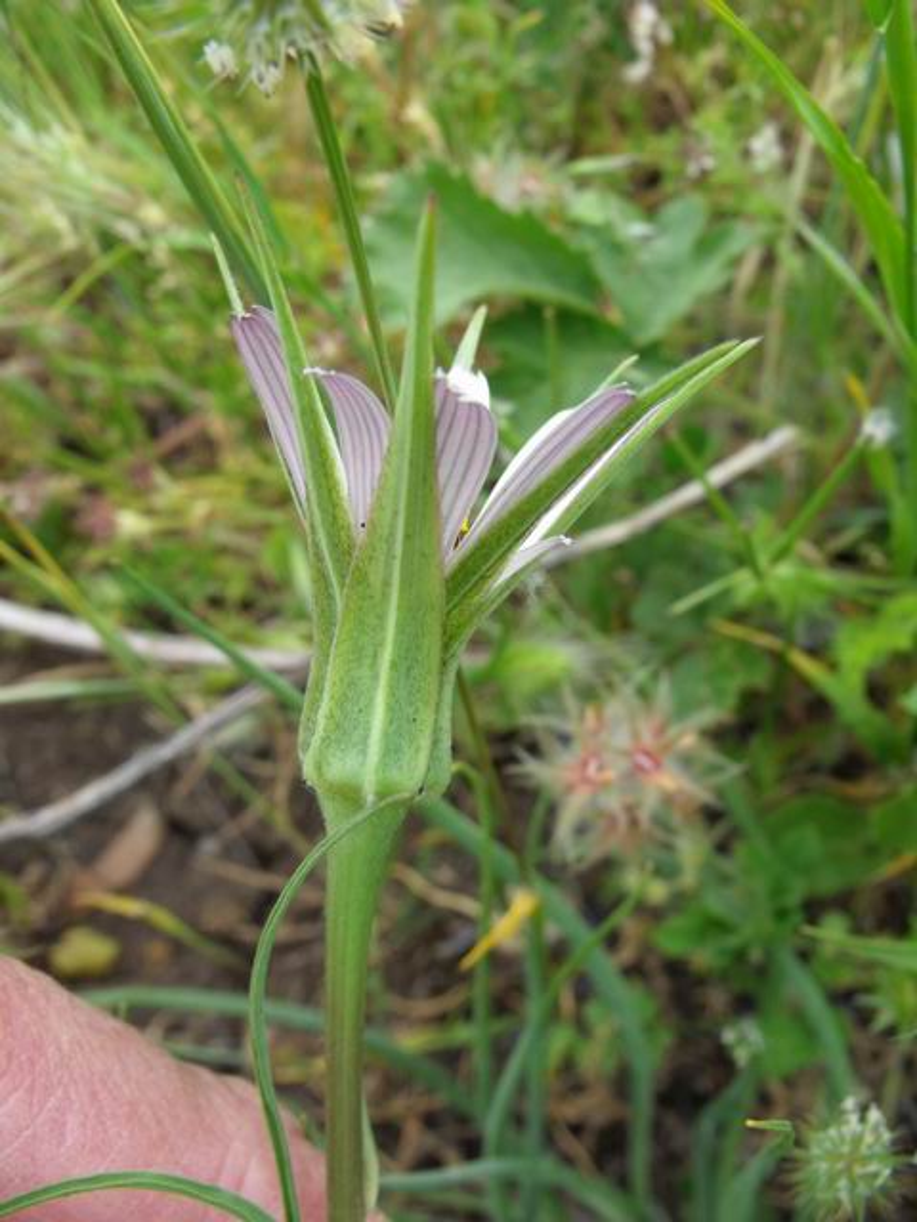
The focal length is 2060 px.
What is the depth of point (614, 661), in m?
0.260
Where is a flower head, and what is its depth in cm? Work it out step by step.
Position in the image: (419, 526)
Opposite edges: (356, 800), (430, 205)
Size in pixels = sqrt((430 - 356)^2 + (800 - 205)^2) = 600 px
Actual size ≈ 4.2 cm
Distance from the camera = focal length * actual size / size in pixels = 2060 * 4.2 / 600 = 14.4 cm
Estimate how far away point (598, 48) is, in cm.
30.0
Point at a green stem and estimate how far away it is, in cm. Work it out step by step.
Position in the image: (348, 995)
Opposite edges: (341, 1221), (352, 812)
Size in pixels = sqrt((352 - 341)^2 + (1221 - 812)^2) = 409 px
Actual size ≈ 3.1 cm
Distance from the camera = focal length * actual size / size in pixels = 2060 * 3.1 / 409 = 15.6 cm
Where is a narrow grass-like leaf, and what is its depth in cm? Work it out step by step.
Position in the image: (600, 982)
Opposite edges: (440, 799), (650, 1215)
Size in pixels = sqrt((650 - 440)^2 + (1215 - 799)^2) = 466 px
Actual size ≈ 5.0 cm
Distance from the camera = focal length * actual size / size in pixels = 2060 * 5.0 / 466 = 22.1 cm
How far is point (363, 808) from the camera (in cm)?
14.6
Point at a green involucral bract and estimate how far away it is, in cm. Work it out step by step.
Position in the image: (390, 604)
Opposite edges: (362, 804), (430, 209)
Size in pixels = sqrt((430 - 362)^2 + (804 - 209)^2) = 599 px
Actual size ≈ 4.1 cm
Distance from the camera = focal length * actual size / size in pixels = 2060 * 4.1 / 599 = 14.1 cm
